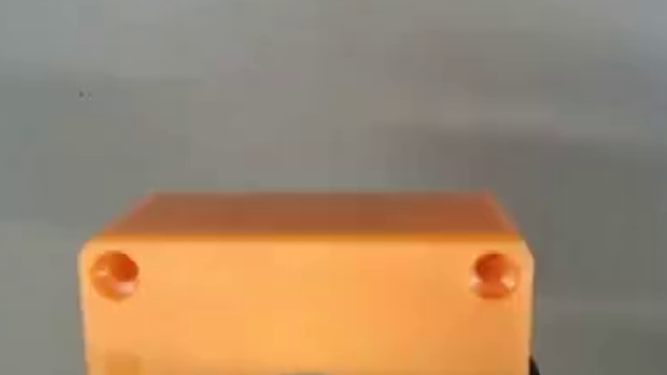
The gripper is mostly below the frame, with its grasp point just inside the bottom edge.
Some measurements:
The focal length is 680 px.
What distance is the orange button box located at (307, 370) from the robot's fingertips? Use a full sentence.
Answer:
Measured at the fingertips, my distance to the orange button box located at (307, 370) is 1.6 inches.
